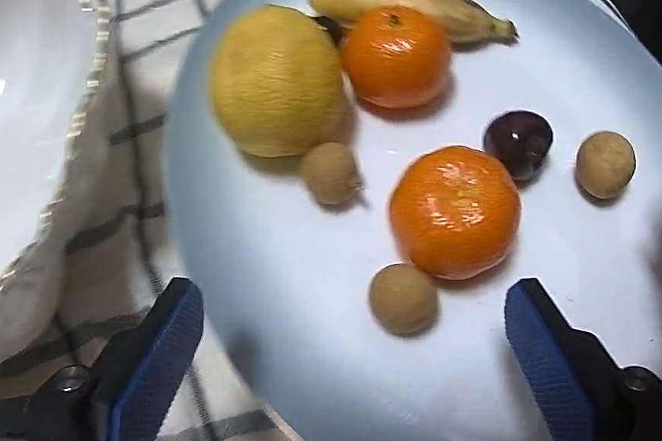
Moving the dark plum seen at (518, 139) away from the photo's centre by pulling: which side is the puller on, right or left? right
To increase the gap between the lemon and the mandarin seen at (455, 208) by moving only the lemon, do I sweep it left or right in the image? left
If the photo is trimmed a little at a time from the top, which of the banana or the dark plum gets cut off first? the banana
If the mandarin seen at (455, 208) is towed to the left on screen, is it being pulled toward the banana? yes
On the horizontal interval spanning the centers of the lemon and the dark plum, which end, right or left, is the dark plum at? right
